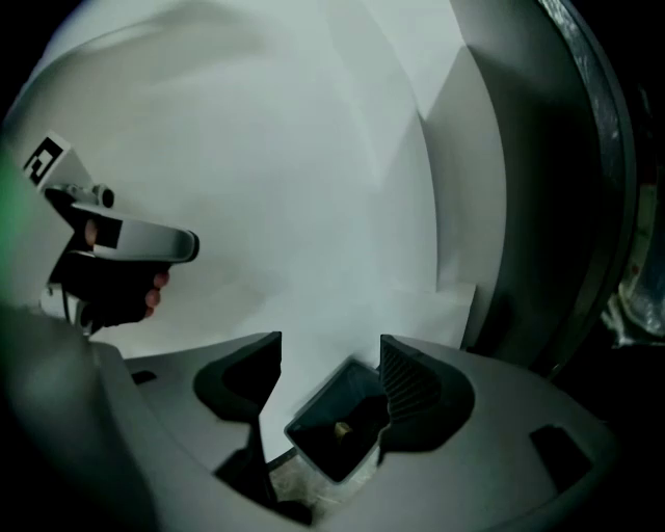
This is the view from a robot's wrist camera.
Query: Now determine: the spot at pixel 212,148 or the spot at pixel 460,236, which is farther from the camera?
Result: spot at pixel 460,236
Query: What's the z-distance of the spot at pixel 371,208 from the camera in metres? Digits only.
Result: 0.399
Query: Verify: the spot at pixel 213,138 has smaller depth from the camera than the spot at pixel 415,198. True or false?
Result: true
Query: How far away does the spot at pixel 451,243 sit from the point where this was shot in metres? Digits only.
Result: 0.375
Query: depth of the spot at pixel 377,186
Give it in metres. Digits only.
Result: 0.395
